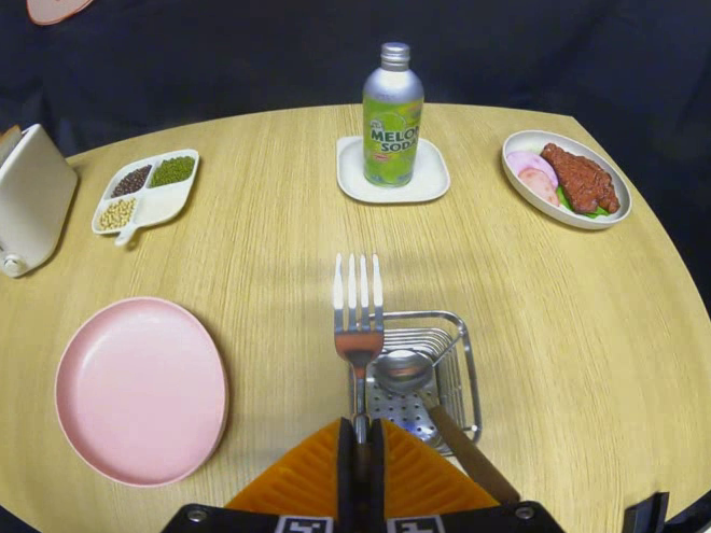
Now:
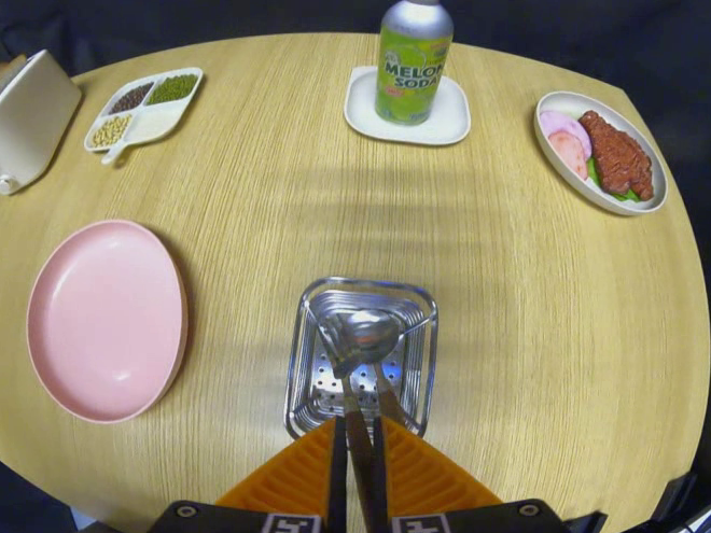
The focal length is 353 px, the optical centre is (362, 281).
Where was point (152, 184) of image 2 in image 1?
[169, 264]
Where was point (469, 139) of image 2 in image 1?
[451, 191]
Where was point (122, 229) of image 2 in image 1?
[147, 305]
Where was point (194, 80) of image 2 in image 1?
[191, 162]
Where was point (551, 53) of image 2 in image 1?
[502, 98]
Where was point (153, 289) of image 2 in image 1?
[189, 355]
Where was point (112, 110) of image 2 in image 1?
[114, 193]
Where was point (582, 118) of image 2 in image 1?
[543, 152]
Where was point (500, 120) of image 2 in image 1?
[473, 168]
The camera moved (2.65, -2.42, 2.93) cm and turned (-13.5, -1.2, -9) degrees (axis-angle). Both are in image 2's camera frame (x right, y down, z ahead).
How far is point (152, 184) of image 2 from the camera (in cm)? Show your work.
In image 1: (169, 264)
Lens distortion: too large to triangulate
Depth by eye ≈ 32.7 cm
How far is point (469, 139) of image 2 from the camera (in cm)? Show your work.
In image 1: (451, 191)
Lens distortion: too large to triangulate
Depth by eye ≈ 34.3 cm
